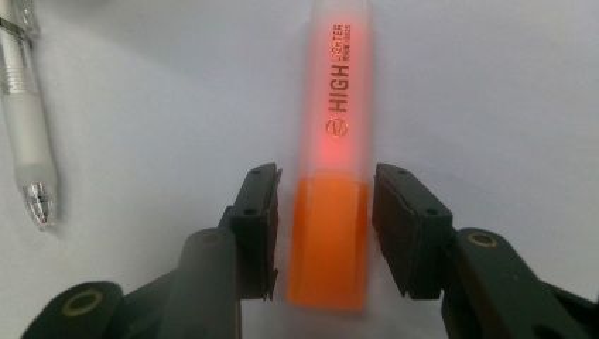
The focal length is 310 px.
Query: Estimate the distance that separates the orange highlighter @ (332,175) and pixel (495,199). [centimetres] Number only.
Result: 6.2
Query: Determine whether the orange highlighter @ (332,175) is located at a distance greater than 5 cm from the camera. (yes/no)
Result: yes
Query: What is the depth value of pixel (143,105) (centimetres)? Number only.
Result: 12.5
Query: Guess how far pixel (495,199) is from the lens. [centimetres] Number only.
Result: 11.1
